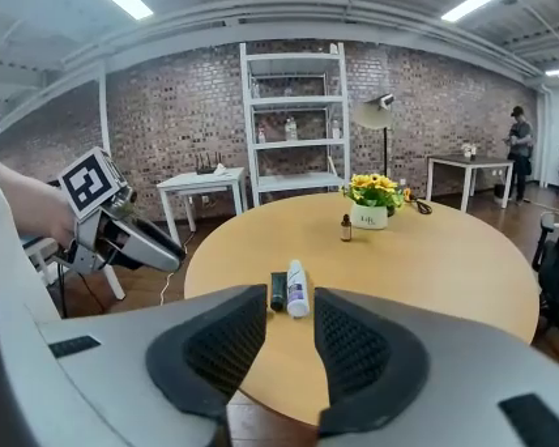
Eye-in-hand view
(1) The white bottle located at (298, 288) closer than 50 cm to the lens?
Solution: Yes
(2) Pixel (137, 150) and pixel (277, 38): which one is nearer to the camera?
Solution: pixel (277, 38)
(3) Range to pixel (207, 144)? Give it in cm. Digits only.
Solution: 238
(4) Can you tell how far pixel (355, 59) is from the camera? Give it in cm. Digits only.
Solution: 195
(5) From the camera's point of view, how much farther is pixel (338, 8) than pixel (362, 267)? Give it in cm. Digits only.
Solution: 92
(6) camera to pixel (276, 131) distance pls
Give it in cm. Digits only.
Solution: 231
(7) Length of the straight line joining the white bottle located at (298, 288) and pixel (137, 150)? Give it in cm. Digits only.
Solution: 310
